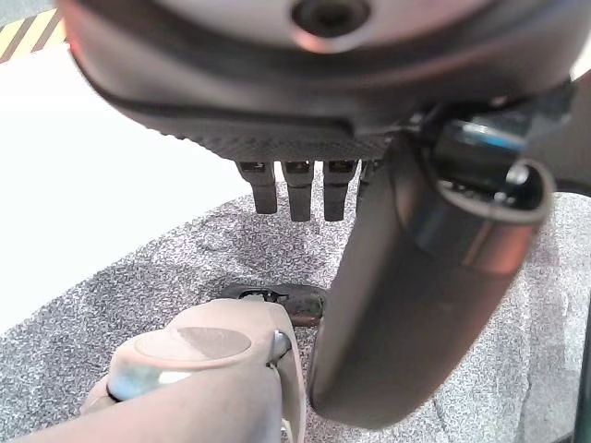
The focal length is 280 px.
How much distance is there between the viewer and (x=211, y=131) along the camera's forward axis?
68 mm

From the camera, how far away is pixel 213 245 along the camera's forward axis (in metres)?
0.450

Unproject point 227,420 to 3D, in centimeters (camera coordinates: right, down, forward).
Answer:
(-3.2, 7.3, 10.7)

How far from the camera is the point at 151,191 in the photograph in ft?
1.466

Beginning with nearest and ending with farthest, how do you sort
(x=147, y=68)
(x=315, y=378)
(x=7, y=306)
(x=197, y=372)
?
(x=147, y=68) < (x=315, y=378) < (x=197, y=372) < (x=7, y=306)

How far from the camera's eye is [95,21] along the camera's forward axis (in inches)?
1.76

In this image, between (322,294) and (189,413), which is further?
(322,294)

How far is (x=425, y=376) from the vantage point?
2.72 inches

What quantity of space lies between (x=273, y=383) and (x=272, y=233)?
1.059 ft

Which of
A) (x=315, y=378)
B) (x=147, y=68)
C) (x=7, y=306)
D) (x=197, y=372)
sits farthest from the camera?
(x=7, y=306)

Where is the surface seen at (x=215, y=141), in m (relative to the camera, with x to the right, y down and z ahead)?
(-0.026, -0.024, 0.076)

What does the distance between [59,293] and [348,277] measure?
20.17 inches

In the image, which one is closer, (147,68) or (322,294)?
(147,68)

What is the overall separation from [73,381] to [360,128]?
0.536m

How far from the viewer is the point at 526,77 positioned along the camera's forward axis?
48 millimetres

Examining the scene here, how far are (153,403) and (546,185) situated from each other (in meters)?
0.130

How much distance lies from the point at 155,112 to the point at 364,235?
53 mm

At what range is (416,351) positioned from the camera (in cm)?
6.4

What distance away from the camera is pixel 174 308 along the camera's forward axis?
427 millimetres

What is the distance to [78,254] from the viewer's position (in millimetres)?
418

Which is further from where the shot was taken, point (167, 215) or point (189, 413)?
point (167, 215)

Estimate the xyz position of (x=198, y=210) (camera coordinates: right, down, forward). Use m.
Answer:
(-0.184, -0.033, 0.454)

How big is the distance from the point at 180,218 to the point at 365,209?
442 millimetres
